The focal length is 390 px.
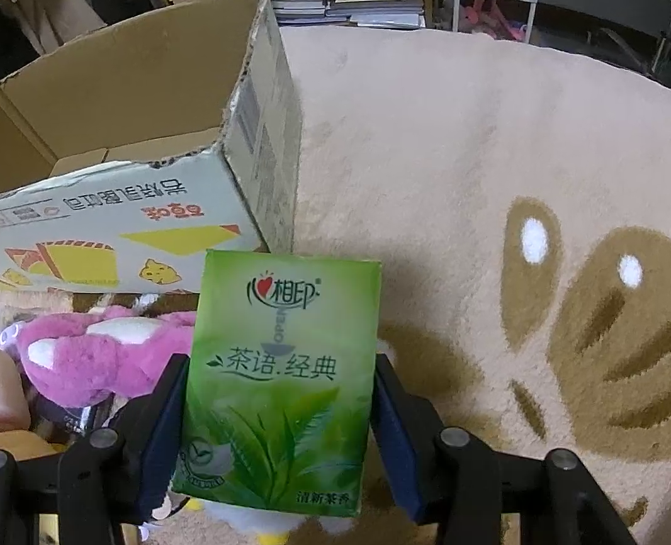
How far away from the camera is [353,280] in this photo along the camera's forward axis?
0.107m

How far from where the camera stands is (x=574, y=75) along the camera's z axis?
0.289 meters

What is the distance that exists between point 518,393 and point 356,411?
0.131 meters

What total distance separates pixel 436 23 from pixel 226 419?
1.073 m

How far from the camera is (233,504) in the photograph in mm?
90

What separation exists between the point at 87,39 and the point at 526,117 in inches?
12.94

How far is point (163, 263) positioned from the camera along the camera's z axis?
18.0 cm

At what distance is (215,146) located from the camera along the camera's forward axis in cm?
11.5

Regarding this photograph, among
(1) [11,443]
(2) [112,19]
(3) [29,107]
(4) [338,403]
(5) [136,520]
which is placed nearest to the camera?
(5) [136,520]

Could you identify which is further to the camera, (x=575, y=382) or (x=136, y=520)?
(x=575, y=382)

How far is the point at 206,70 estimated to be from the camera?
22.7 cm

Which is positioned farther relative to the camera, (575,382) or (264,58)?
(575,382)

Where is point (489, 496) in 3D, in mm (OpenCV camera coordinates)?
(31, 43, 62)

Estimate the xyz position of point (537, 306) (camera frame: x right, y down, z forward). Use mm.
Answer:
(118, 20, 203)

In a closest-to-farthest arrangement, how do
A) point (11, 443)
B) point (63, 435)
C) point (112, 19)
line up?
point (11, 443)
point (63, 435)
point (112, 19)

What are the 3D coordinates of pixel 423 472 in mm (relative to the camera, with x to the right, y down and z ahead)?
(20, 42, 73)

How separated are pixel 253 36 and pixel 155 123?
160mm

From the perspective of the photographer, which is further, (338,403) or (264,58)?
(264,58)

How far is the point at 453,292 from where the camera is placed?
0.212 metres

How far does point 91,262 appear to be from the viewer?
0.593 feet

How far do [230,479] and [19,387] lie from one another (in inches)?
7.91

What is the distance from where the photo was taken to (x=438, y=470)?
0.074m
